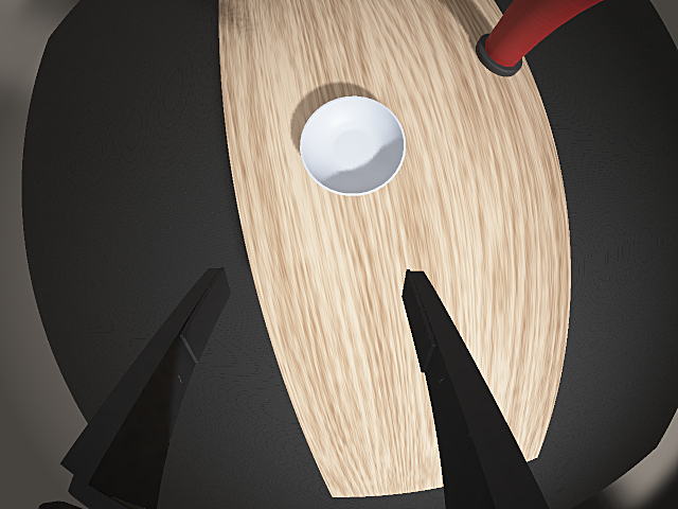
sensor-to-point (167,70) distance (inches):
49.0
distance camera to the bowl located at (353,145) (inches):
15.1
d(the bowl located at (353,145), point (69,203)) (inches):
109.7
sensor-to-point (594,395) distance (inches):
47.1
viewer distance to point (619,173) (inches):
38.6
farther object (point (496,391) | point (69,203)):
point (69,203)
